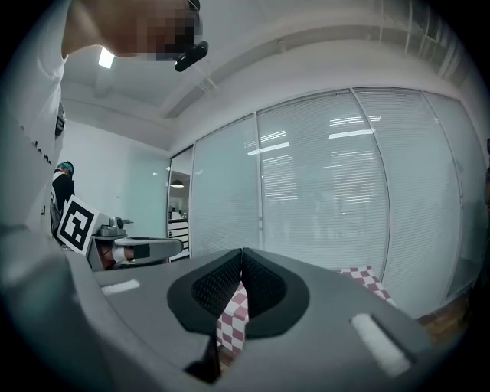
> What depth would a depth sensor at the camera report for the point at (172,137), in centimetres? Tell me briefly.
The point at (172,137) sits about 269 centimetres away.
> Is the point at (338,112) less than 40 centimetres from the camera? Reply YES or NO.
NO
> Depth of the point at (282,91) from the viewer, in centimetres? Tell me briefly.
Somewhere near 123 centimetres.
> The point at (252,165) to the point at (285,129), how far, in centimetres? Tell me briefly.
The distance is about 55 centimetres.
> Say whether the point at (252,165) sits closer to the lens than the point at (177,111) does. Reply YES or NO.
YES
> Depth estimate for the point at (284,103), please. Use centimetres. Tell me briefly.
It's 120 centimetres away.
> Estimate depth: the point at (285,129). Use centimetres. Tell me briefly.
Estimated at 117 centimetres.
